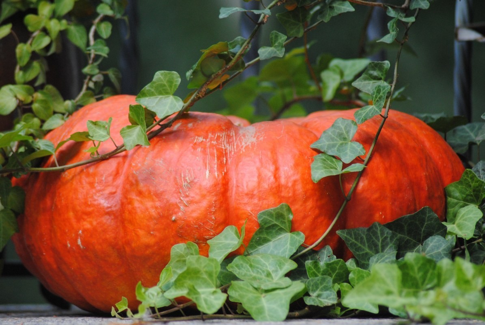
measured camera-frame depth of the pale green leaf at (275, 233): 61.0cm.
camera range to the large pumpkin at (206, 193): 62.5cm.
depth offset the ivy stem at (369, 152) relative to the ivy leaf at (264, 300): 9.1cm.
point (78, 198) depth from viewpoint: 65.7cm.
